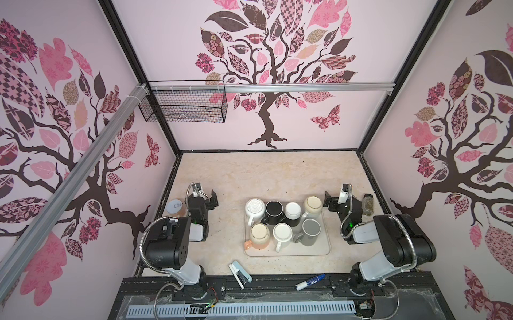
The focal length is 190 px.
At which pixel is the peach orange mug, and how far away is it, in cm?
(260, 233), 80.1 cm
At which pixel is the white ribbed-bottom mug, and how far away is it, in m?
(255, 208), 0.879 m
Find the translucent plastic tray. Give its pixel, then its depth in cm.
(321, 247), 85.5 cm
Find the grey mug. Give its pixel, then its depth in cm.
(311, 228), 79.2 cm
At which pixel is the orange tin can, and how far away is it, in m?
(177, 207), 0.918 m
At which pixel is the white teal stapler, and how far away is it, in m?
(243, 277), 0.762 m
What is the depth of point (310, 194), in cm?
103.4
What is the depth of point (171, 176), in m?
1.17
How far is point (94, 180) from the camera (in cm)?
66.0
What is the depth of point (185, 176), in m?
1.11
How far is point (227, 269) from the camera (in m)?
0.79
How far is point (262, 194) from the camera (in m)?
1.03
